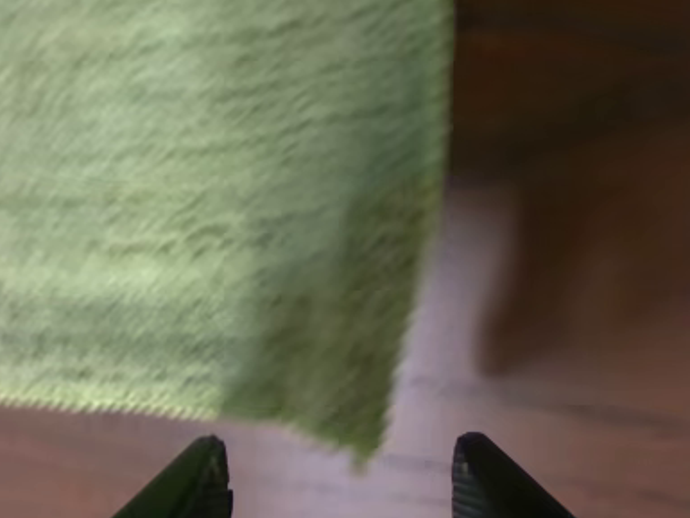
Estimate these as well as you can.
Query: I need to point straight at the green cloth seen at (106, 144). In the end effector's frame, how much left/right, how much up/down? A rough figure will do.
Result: Left by 4 centimeters / up by 5 centimeters.
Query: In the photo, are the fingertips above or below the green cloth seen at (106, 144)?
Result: Below.
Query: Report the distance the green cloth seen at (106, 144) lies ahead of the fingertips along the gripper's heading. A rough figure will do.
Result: ~2 centimeters.
